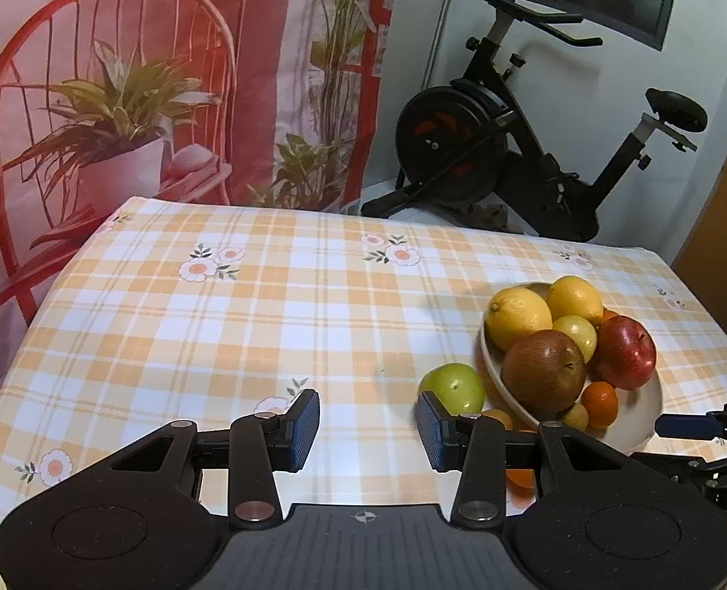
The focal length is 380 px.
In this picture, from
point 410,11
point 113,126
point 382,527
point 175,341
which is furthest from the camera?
point 410,11

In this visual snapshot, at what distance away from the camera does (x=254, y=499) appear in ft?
0.206

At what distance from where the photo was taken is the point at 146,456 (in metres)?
0.077

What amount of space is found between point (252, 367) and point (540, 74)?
1493mm

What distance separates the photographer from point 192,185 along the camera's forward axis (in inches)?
21.98

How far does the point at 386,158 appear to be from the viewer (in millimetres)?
1574

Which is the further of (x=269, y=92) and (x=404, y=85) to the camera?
(x=404, y=85)

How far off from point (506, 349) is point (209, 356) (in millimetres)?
230

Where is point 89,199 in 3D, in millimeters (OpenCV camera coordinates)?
(-363, -131, 398)

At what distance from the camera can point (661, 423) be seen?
0.203 m

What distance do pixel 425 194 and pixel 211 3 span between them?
3.854ft

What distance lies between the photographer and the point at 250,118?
1.987 feet

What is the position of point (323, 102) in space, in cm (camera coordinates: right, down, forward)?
(-8.6, -41.9, 75.1)

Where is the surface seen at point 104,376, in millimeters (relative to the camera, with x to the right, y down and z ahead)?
(-196, 59, 234)

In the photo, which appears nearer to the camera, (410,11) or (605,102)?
(605,102)

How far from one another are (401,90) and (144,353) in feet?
4.843

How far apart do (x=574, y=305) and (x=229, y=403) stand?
29.9 centimetres

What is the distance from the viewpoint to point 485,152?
1.214 metres

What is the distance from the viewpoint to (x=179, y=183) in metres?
0.527

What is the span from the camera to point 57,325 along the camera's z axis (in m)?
0.258

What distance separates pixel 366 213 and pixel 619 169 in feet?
3.003

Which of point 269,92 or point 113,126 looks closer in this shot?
point 113,126

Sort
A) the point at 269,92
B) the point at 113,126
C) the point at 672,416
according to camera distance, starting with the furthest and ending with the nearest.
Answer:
the point at 269,92
the point at 113,126
the point at 672,416
